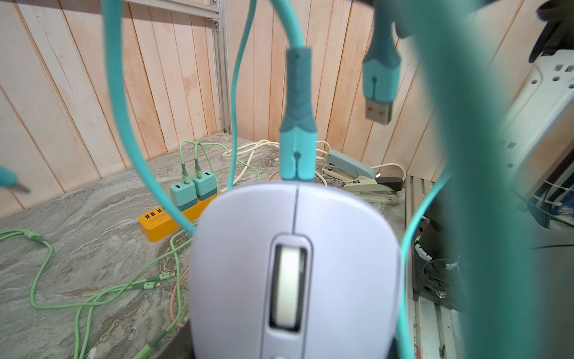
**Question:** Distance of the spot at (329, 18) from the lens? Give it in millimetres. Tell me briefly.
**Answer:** The spot at (329, 18) is at a depth of 556 millimetres.

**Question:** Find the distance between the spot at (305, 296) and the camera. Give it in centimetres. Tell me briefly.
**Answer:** In camera coordinates, the spot at (305, 296) has a depth of 5.7 centimetres.

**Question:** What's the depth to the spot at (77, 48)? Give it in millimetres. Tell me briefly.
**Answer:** The estimated depth of the spot at (77, 48) from the camera is 434 millimetres.

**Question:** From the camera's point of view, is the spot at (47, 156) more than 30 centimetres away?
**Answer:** yes

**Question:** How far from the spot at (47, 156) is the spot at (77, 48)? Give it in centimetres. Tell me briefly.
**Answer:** As the crow flies, the spot at (77, 48) to the spot at (47, 156) is 22.9 centimetres.

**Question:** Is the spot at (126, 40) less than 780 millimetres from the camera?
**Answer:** yes

